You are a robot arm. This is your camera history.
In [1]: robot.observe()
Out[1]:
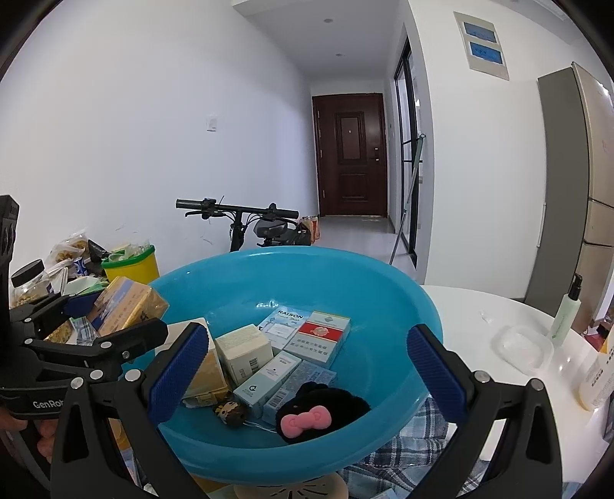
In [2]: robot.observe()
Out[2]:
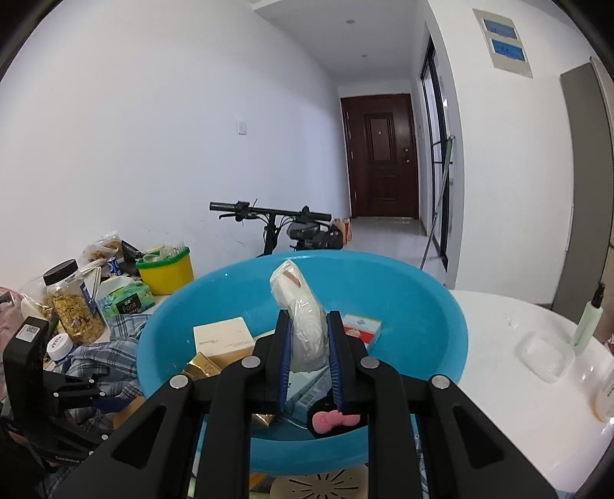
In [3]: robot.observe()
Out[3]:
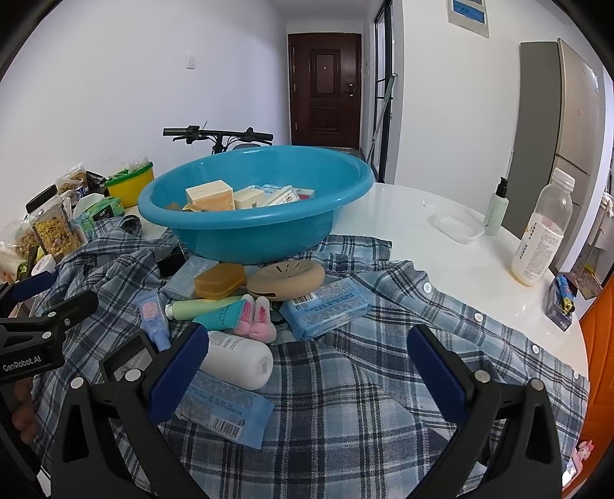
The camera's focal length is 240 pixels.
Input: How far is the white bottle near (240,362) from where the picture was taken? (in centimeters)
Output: 14.9 centimetres.
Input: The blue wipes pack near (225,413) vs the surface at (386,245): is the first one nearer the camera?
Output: Yes.
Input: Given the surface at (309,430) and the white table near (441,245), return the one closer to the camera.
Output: The surface at (309,430).
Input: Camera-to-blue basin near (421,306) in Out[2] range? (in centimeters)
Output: 24.6 centimetres.
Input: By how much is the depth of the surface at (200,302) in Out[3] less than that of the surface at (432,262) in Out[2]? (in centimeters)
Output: 207.9 centimetres.
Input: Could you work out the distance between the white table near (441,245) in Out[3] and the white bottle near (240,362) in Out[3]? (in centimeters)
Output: 33.5 centimetres.
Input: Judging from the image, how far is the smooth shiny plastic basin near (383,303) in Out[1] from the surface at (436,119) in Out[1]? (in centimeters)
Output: 133.3 centimetres.
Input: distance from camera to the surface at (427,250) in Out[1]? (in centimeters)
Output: 140.3 centimetres.
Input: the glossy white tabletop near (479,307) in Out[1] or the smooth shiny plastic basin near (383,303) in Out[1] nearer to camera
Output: The smooth shiny plastic basin.
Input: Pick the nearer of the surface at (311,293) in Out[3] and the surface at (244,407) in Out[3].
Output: The surface at (244,407) in Out[3].
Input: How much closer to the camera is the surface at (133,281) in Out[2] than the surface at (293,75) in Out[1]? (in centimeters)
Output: 199.8 centimetres.
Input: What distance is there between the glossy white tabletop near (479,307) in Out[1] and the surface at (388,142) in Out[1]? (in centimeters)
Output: 377.8 centimetres.
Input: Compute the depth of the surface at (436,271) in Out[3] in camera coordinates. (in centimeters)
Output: 28.7 centimetres.
